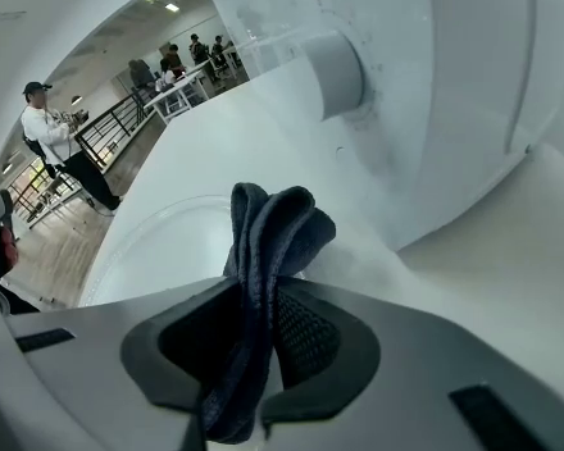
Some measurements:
**Distance of the spot at (x=122, y=212) from the lens in centimeters? Just the number.**
29.0

**Checking: how far is the spot at (x=177, y=147) from my camera right now in centimeters? Just the number.**
37.7

**Distance from the spot at (x=396, y=255) to the spot at (x=162, y=258) in centimeters? Just the number.**
22.8

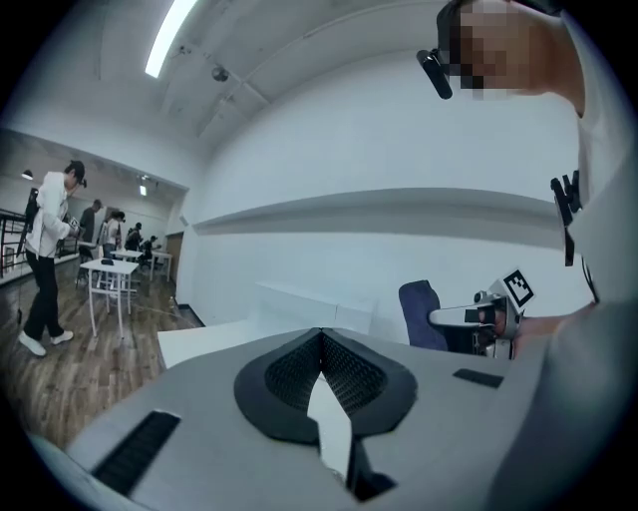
**Distance of the spot at (x=415, y=178) from the lens in centimeters? Just the number.**
55.1

**Checking: how far is the spot at (x=351, y=244) from my camera right now in centimeters? Just the number.**
84.6

**Distance from the spot at (x=187, y=245) to the spot at (x=415, y=178) in centimeters? Just the number.**
347.9

